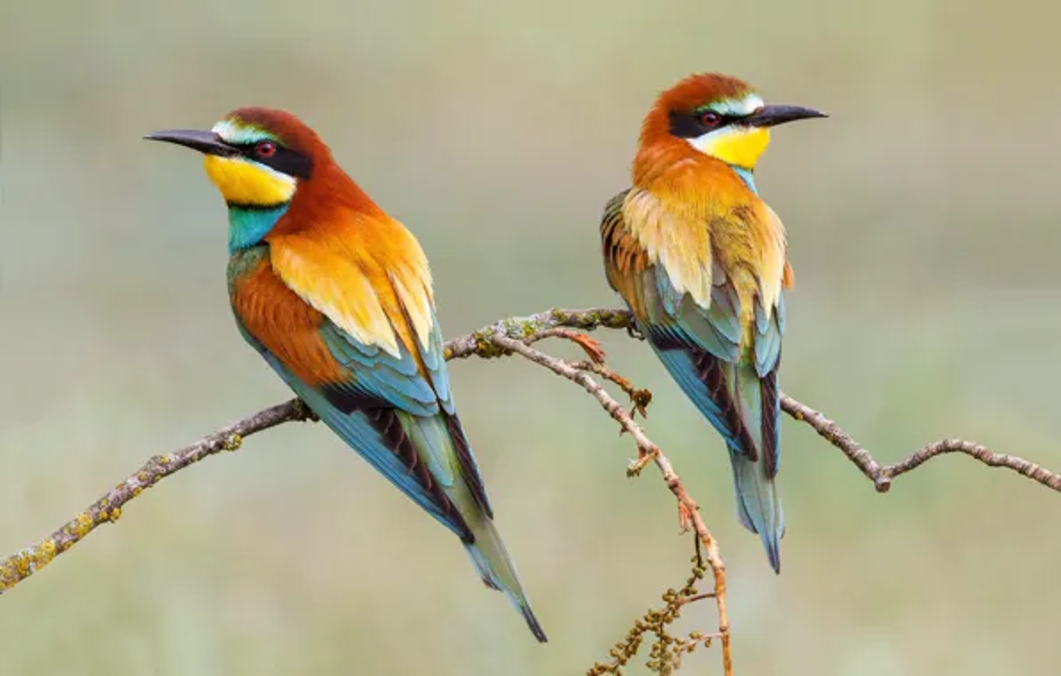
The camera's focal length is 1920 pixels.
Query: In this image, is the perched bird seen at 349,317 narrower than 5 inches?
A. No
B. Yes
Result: B
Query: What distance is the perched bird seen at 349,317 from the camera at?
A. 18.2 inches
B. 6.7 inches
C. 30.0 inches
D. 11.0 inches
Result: C
